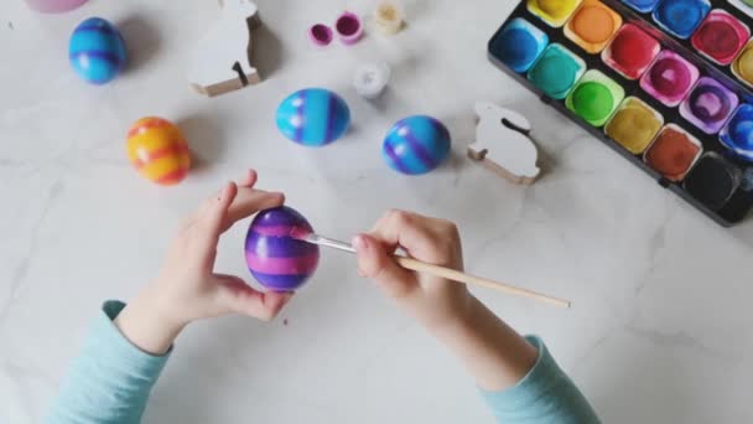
Determine the physical width of the wooden bunny cutout at (504,144).
Answer:
around 1.9 in
What's the camera's distance to the blue striped egg at (313,117)?
Answer:
around 34.8 in
open gripper how much for the small paint container at (709,106)?
Answer:
around 1.5 in
